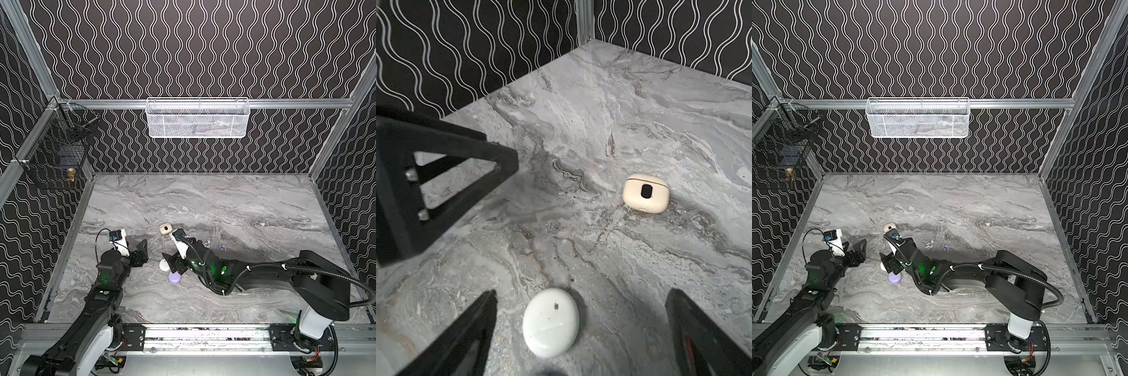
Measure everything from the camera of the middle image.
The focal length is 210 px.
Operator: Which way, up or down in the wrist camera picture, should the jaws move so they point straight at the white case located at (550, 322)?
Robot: down
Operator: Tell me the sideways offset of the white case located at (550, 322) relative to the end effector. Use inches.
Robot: left by 1.0 in
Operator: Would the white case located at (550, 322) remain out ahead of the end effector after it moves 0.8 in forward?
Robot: yes
